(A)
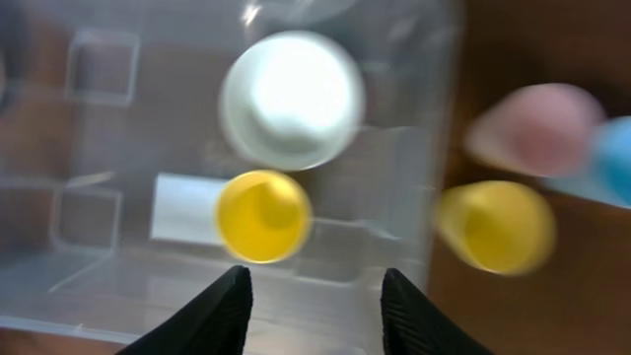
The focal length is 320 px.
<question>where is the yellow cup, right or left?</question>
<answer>right</answer>
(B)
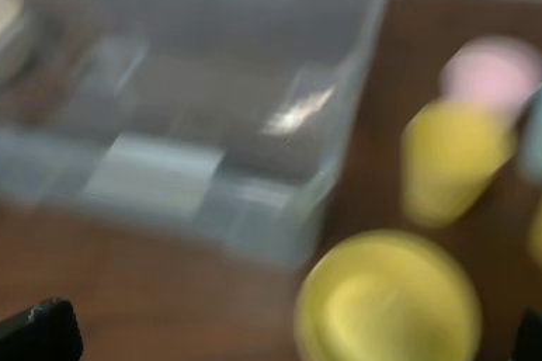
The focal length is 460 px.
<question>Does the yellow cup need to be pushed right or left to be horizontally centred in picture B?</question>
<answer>left</answer>
